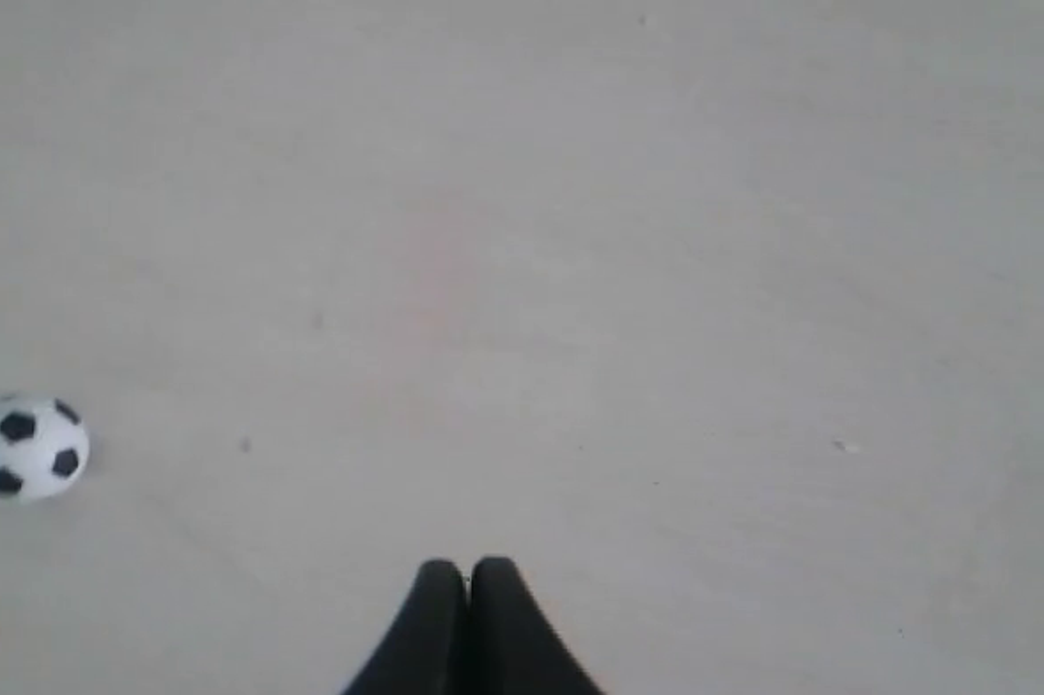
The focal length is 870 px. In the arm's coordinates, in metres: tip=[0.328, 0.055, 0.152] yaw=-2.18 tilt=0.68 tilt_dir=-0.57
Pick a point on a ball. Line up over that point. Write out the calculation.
Ball: at (25, 444)
Going straight down, the gripper lands at: (474, 657)
Offset right in the image ≈ -0.135 m
Offset up in the image ≈ 0.058 m
Image right, in the arm's axes = (cos(yaw), sin(yaw)) = (cos(-2.18), sin(-2.18)) = (-0.572, -0.820)
Image up, in the arm's axes = (-sin(yaw), cos(yaw)) = (0.820, -0.572)
Move = offset right × image right + offset up × image up = -0.135 × (-0.572, -0.820) + 0.058 × (0.820, -0.572) = (0.125, 0.078) m
New position = tip + move = (0.328, 0.055) + (0.125, 0.078) = (0.453, 0.133) m
Distance to move = √(0.125² + 0.078²) = 0.147 m
Lined up before moving (within 0.02 m)? 0.147 ≥ 0.02, so no
